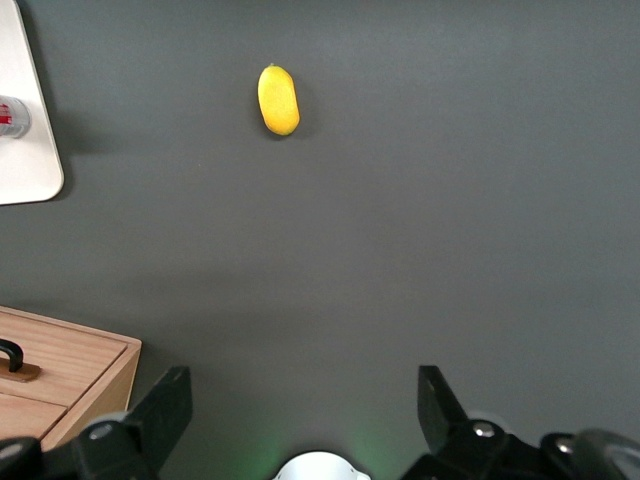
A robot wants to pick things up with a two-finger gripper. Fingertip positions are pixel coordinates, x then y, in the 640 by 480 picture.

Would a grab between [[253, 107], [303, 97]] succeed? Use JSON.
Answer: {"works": true}

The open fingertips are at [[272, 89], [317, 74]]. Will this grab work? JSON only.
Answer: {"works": false, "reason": "finger_hits_object"}

